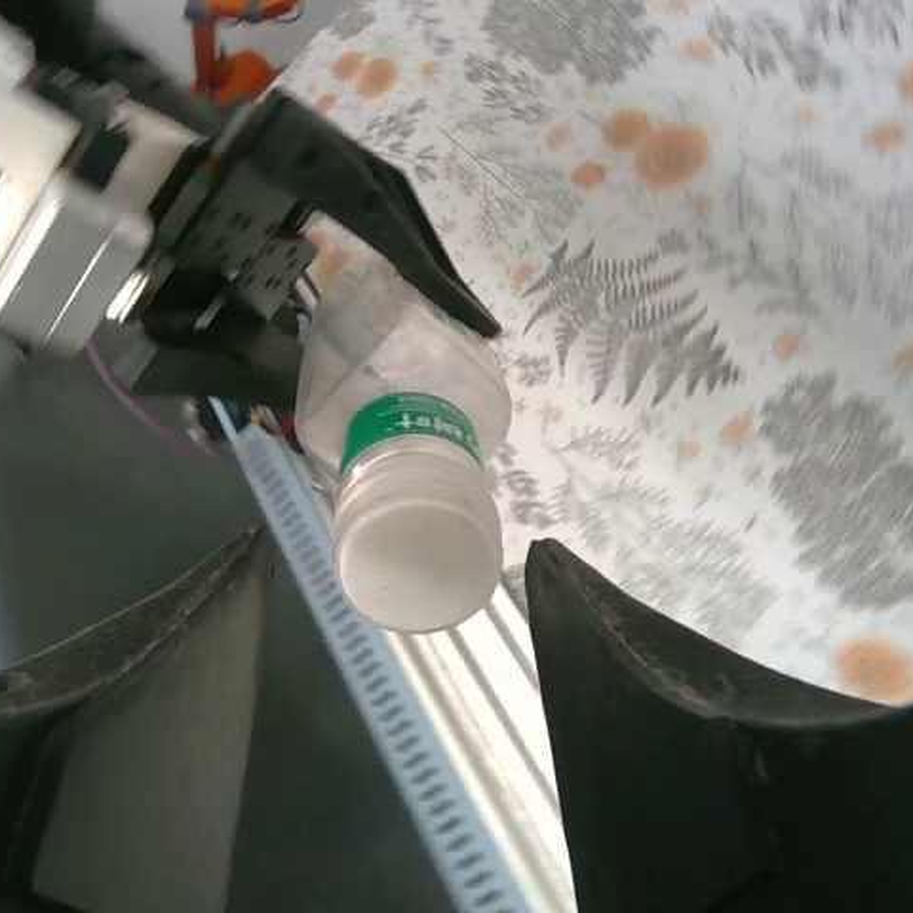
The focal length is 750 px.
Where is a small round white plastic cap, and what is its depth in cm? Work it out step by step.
Pixel: (417, 552)
Edges: (335, 554), (501, 554)
Apparent size = 501 - 335 = 166 px
Actual size ~ 3.8 cm
Depth = focal length * actual size / apparent size = 750 * 3.8 / 166 = 17.2 cm
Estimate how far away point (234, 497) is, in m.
0.612
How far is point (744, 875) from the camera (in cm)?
6.0
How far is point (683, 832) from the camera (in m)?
0.066
